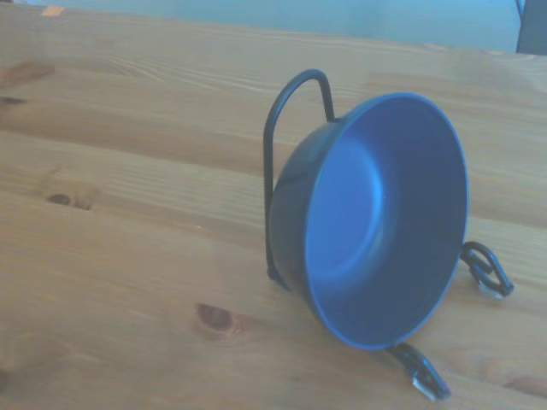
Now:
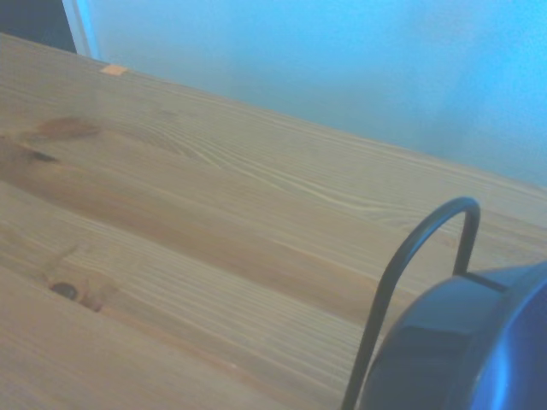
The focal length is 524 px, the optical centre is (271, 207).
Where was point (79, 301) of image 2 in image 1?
[72, 205]
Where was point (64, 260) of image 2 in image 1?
[53, 178]
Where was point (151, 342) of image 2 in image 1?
[134, 222]
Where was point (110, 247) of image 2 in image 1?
[87, 161]
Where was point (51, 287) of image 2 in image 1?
[48, 199]
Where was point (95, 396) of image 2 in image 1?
[101, 265]
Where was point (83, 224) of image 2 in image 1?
[60, 148]
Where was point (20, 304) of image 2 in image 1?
[28, 216]
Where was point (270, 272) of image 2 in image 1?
[216, 156]
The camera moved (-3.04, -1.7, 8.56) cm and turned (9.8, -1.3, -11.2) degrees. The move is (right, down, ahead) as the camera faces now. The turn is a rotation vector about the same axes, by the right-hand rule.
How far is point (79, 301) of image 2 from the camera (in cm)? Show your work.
Match in image 1: (72, 205)
Lens distortion: small
With the camera's turn undone = (72, 205) rotated by (-9.8, 1.3, 11.2) degrees = (79, 257)
Shift in y = 257 − 301 = -44 px
Pixels from centre = 257 − 207 = 50 px
Depth = (focal length × move down − pixels from centre × move ahead) ÷ shift = (524 × (-1.7) − 50 × 8.56) ÷ (-44) = (-890.8 − 428) ÷ (-44) = -1318.8 ÷ (-44) = 30.0 cm
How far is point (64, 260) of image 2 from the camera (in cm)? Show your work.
Match in image 1: (53, 178)
Lens distortion: small
With the camera's turn undone = (53, 178) rotated by (-9.8, 1.3, 11.2) degrees = (68, 227)
Shift in y = 227 − 260 = -33 px
Pixels from centre = 227 − 207 = 20 px
Depth = (focal length × move down − pixels from centre × move ahead) ÷ shift = (524 × (-1.7) − 20 × 8.56) ÷ (-33) = (-890.8 − 171.2) ÷ (-33) = -1062 ÷ (-33) = 32.2 cm
